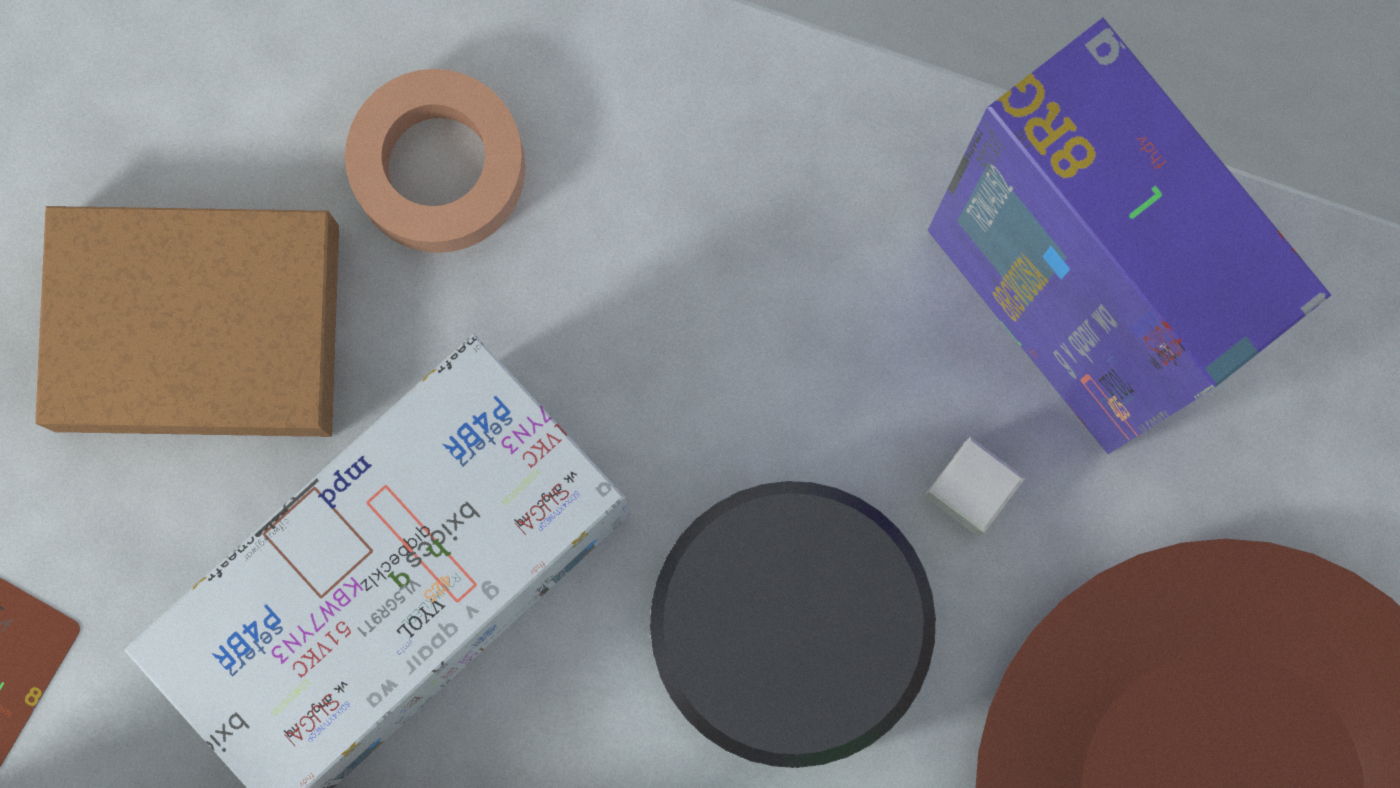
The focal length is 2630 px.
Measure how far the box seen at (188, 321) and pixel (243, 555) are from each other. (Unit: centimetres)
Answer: Approximately 8.8 cm.
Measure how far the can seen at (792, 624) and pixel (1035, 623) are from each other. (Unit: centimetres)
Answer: Approximately 8.4 cm.
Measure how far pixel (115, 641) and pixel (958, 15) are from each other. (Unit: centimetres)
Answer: Approximately 83.2 cm.
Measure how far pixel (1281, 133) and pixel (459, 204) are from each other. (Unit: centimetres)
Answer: Approximately 83.0 cm.
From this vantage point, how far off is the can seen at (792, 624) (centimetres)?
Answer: Approximately 77.7 cm.
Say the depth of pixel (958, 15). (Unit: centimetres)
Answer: Approximately 151.6 cm.
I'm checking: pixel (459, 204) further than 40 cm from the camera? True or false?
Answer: True.
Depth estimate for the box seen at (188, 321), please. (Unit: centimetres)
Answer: Approximately 79.6 cm.
